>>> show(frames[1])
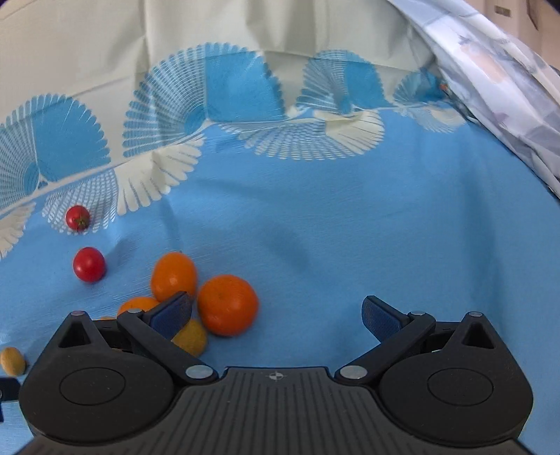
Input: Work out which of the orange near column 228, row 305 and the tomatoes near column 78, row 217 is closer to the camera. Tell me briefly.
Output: The orange sits closer.
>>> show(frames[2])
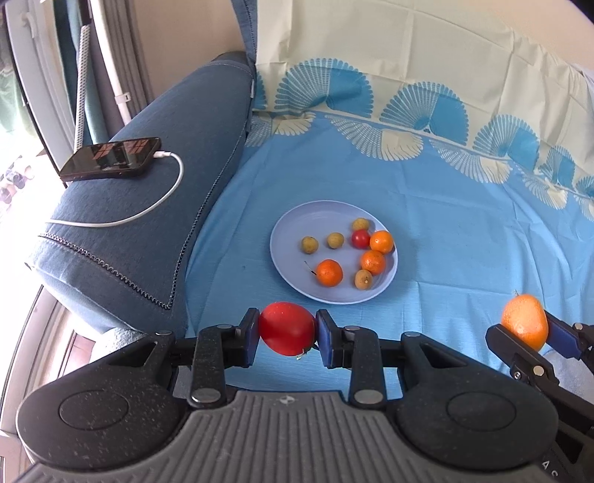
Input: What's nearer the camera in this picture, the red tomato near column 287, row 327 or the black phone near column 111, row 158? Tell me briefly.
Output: Pretty sure it's the red tomato.
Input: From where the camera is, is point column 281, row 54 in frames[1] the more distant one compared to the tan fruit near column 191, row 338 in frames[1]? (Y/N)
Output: Y.
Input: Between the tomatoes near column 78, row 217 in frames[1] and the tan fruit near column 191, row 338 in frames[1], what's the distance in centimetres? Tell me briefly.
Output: It comes to 20.8 centimetres.
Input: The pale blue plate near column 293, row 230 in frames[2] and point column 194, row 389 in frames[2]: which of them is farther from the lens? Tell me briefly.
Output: The pale blue plate near column 293, row 230 in frames[2] is further away.
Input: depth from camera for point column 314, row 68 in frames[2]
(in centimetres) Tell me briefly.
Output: It's roughly 59.3 centimetres from the lens.
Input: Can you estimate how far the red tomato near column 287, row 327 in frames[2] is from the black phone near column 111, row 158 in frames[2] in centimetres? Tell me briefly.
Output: Estimated: 34.5 centimetres.
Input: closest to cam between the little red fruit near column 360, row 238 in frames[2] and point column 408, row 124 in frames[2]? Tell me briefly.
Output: It's the little red fruit near column 360, row 238 in frames[2].
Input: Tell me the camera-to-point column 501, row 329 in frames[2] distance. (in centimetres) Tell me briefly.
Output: It's 12.6 centimetres away.
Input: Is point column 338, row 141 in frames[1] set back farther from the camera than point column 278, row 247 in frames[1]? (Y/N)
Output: Y.
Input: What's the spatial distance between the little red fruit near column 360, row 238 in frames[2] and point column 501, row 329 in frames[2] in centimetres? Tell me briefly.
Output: It comes to 31.3 centimetres.
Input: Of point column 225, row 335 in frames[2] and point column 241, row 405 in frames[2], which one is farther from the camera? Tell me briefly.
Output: Point column 225, row 335 in frames[2], it's more distant.
